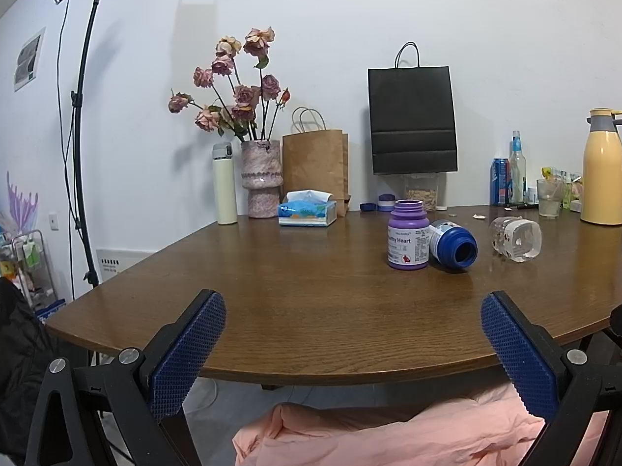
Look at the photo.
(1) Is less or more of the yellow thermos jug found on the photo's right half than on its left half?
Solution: More
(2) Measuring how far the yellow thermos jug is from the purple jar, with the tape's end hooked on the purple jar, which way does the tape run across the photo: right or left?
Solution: Right
